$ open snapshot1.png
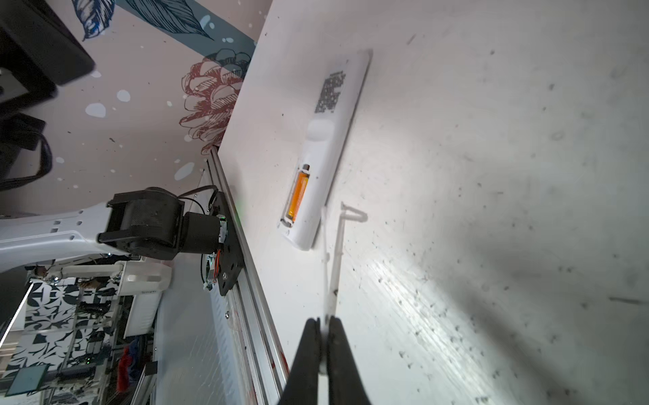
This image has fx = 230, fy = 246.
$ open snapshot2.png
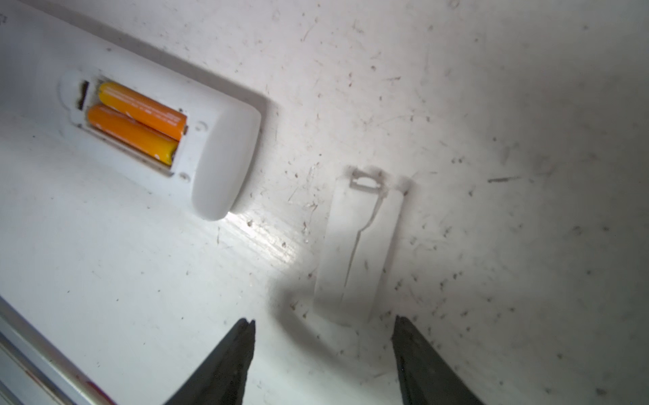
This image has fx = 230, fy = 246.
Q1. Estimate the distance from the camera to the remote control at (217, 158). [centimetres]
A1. 9.0 cm from the camera.

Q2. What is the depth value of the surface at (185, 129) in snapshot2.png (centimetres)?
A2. About 8.9 cm.

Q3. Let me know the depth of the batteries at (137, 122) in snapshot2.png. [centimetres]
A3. 9.7 cm from the camera.

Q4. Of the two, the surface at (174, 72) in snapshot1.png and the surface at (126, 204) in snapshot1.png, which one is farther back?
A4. The surface at (174, 72) in snapshot1.png is the farther one.

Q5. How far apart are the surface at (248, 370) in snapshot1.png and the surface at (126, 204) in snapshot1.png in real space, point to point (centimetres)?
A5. They're about 26.2 cm apart.

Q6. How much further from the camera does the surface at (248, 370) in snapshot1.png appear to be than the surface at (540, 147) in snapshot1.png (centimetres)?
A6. 15.4 cm.

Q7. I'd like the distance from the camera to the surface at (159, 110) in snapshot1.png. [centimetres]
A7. Roughly 53.3 cm from the viewpoint.

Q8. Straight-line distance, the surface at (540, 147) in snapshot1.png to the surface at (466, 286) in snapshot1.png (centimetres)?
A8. Approximately 7.4 cm.

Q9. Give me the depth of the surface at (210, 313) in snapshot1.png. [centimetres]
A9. 38.6 cm, roughly.

